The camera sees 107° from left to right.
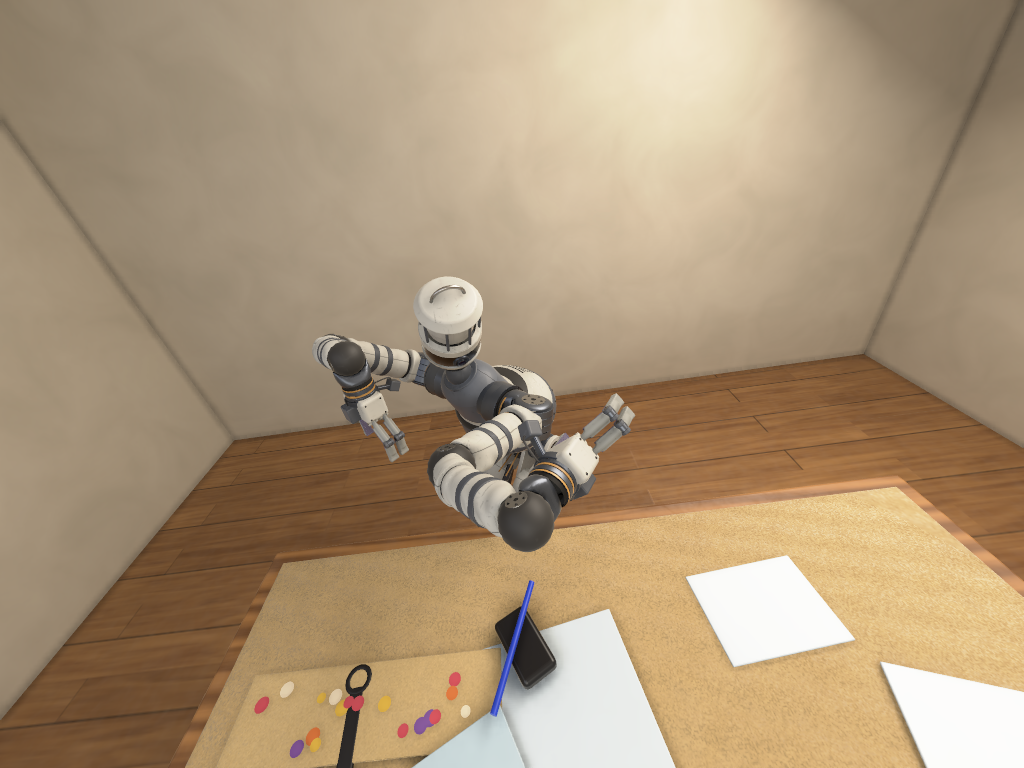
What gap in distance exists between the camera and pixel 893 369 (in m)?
2.357

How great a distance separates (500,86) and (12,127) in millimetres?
2164

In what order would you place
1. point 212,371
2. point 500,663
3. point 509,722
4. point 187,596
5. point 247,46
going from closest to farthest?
1. point 509,722
2. point 500,663
3. point 247,46
4. point 187,596
5. point 212,371

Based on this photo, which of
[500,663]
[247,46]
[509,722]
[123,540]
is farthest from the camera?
[123,540]

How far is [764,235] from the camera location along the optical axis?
6.836 feet

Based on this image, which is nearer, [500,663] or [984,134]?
[500,663]

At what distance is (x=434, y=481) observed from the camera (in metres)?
0.641

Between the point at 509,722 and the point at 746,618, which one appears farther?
the point at 746,618

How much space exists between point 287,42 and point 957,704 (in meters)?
2.666

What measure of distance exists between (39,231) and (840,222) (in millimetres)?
3984

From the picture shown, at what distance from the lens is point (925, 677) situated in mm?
597

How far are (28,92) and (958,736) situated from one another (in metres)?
3.384

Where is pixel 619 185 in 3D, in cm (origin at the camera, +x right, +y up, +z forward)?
(54.4, 100.5, 191.2)

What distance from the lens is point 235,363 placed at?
2364 millimetres

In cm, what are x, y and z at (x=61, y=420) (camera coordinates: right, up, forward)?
(-205.2, -16.6, 172.1)

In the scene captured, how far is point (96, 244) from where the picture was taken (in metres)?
1.948

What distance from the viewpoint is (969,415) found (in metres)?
1.984

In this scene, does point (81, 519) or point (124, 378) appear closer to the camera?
point (81, 519)

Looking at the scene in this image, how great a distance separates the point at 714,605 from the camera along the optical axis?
0.724 metres

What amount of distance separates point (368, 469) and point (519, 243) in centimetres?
157.5

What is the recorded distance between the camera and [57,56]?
155.0 centimetres

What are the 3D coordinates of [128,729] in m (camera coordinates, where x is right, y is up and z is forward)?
(-1.353, -1.219, 1.333)

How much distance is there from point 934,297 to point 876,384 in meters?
0.534
